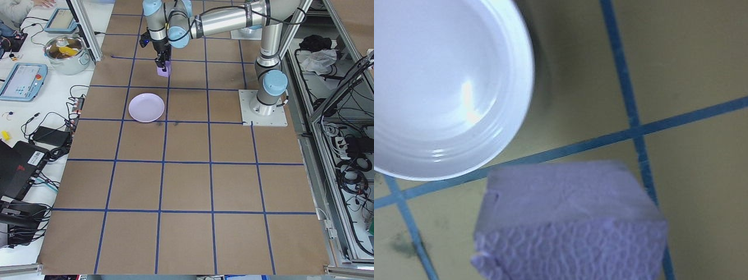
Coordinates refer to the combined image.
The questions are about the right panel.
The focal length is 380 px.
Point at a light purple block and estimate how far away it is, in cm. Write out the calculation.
Pixel: (573, 259)
Opposite edges: (475, 250), (664, 250)
Apparent size = 664 - 475 = 189 px
Actual size ~ 6.3 cm
Distance from the camera = focal length * actual size / apparent size = 380 * 6.3 / 189 = 12.7 cm
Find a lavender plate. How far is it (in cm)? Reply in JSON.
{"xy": [409, 61], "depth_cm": 33.5}
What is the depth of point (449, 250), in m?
0.394
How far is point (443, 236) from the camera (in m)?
0.388
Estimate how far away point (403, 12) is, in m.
0.322
